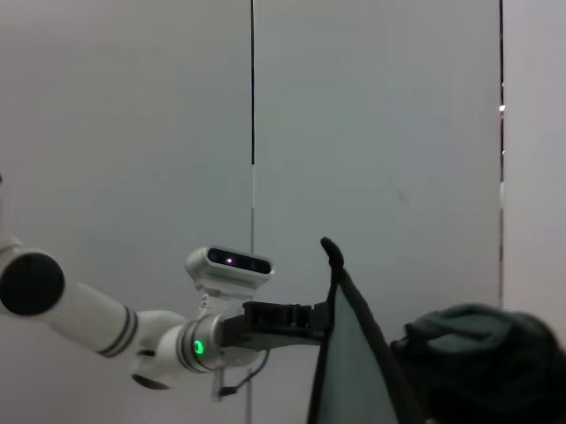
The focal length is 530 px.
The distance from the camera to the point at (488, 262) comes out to 843 mm.
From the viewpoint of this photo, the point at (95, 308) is 524 mm away.
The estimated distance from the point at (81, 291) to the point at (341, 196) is 421 mm.
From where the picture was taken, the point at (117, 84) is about 767 mm away.
